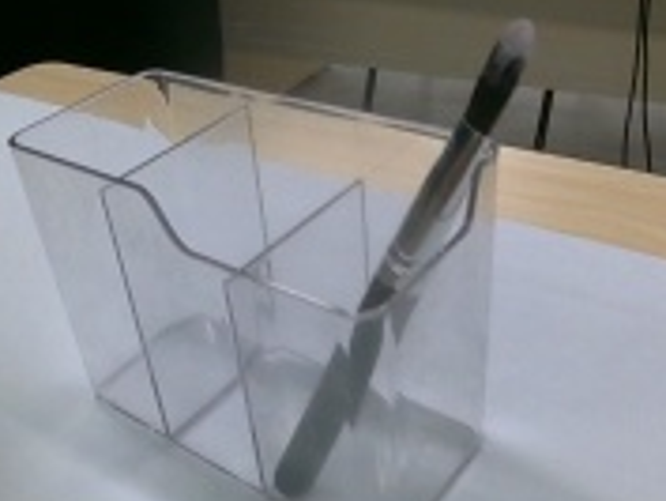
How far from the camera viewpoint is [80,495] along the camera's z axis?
0.807ft

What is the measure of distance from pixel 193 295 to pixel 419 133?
7.2 centimetres

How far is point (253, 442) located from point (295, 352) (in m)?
0.047

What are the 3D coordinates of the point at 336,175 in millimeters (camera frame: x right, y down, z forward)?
(1, -22, 240)

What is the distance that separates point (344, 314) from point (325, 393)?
1.09 inches

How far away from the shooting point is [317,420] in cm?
20.2

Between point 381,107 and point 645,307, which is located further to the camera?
point 381,107

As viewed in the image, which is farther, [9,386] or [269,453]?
[9,386]

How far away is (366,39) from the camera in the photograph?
1.624 m

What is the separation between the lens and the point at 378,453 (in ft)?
0.647

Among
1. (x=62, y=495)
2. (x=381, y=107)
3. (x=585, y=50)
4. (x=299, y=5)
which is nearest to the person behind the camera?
(x=62, y=495)

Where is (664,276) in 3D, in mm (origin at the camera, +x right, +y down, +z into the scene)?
(124, 10, 317)

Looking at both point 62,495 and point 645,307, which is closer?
point 62,495

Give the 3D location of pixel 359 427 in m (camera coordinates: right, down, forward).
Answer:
(0.006, 0.042, 0.194)

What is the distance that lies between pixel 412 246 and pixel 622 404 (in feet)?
0.348

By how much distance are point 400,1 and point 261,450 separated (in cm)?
142.5

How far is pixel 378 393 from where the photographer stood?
0.188 m

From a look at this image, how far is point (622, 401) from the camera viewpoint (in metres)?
0.264

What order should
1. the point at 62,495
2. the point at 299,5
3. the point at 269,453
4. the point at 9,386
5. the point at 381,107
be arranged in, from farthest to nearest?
the point at 381,107, the point at 299,5, the point at 9,386, the point at 62,495, the point at 269,453

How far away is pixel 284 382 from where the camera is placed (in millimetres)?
203

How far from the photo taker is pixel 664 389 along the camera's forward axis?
267mm

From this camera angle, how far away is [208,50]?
1.370 meters

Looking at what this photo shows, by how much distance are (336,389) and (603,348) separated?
131 mm
